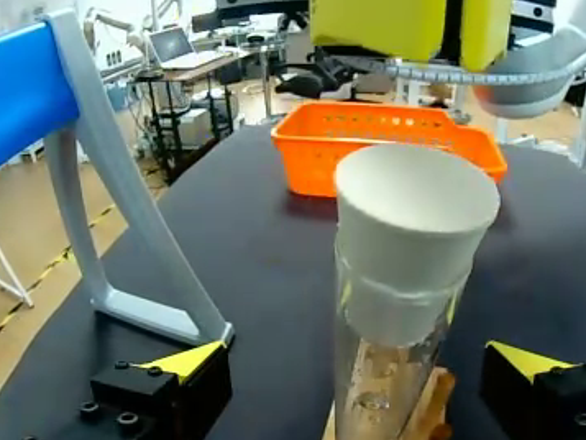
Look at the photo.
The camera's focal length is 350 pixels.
distance camera to the point at (109,363) (millimetres): 266
distance camera to the point at (422,123) (millimetres): 482
distance camera to the point at (74,69) (millimetres): 163
distance camera to the point at (468,138) (millimetres): 464
distance camera to the point at (322,353) (millimetres): 263
distance camera to the point at (442,375) (millimetres): 160
distance the point at (442,375) to the point at (74,69) (millimetres): 271
